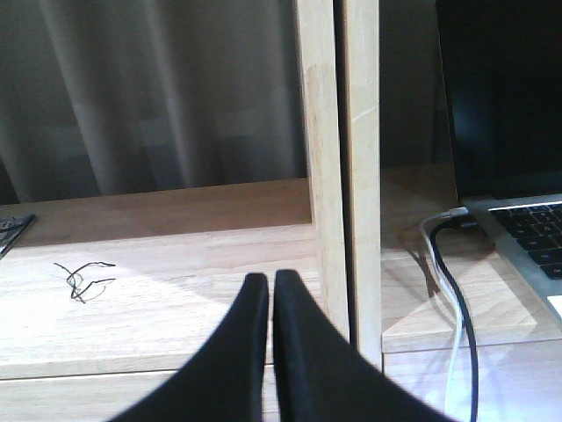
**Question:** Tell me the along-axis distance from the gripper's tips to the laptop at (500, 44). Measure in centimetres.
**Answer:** 37.1

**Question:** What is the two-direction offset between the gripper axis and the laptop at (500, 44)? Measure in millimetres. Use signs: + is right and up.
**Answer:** [+243, +48]

